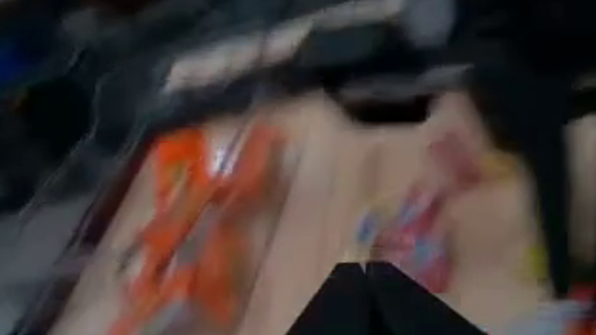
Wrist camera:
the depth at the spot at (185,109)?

approximately 65.3 centimeters

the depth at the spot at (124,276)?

approximately 44.6 centimeters

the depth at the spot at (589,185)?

approximately 37.1 centimeters

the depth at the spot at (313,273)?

approximately 40.6 centimeters

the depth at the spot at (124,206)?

approximately 57.5 centimeters

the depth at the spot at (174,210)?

approximately 46.9 centimeters

